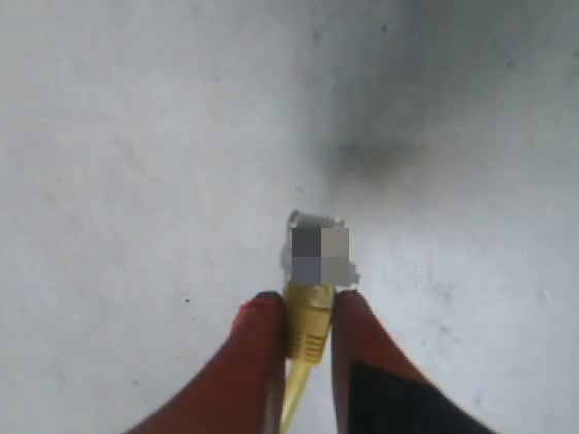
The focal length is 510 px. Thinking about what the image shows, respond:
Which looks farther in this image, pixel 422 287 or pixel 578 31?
pixel 422 287

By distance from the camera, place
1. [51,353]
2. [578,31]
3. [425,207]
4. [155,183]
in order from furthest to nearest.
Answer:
[51,353]
[155,183]
[425,207]
[578,31]

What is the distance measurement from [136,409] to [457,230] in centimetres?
14.3

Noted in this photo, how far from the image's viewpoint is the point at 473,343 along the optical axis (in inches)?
6.16

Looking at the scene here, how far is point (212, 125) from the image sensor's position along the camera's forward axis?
0.516 ft

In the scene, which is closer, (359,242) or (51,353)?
(359,242)

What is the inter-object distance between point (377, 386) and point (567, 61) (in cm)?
9.5

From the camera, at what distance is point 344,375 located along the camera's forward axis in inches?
3.77

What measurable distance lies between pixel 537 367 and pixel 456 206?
2.17 inches

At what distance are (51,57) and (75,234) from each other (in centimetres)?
6.2

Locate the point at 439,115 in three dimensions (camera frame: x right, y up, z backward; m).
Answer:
(0.041, 0.028, -0.136)

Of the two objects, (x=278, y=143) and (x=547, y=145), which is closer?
(x=547, y=145)

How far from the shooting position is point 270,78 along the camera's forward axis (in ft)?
0.480

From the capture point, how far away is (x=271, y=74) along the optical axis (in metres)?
0.146

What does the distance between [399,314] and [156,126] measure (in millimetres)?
97

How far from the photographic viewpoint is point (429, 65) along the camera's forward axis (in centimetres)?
13.3

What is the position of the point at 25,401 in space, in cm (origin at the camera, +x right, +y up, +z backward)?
(-10.9, -7.6, -22.0)

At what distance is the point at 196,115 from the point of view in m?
0.158

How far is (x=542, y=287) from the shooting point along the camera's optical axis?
0.474ft

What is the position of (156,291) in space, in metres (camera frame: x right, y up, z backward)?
(-0.047, -0.026, -0.186)

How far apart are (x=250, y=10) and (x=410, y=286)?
9.4 centimetres

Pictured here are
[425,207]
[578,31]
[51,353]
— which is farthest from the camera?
[51,353]

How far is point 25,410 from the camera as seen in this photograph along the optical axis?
0.222 metres
